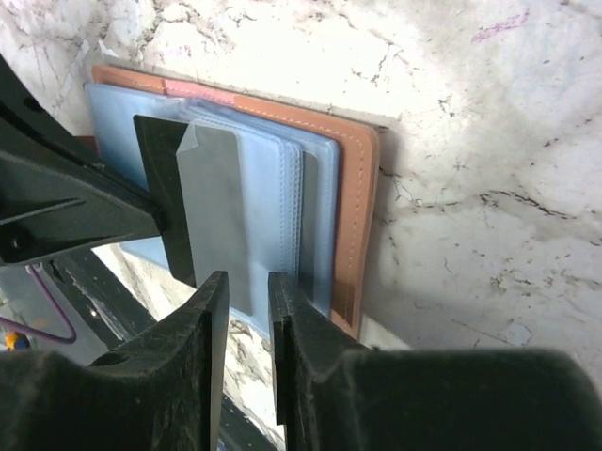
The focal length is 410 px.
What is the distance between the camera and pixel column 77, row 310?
0.418 m.

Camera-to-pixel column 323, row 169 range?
0.121 m.

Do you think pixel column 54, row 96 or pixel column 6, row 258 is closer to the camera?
Pixel column 6, row 258.

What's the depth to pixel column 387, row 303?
0.140 m.

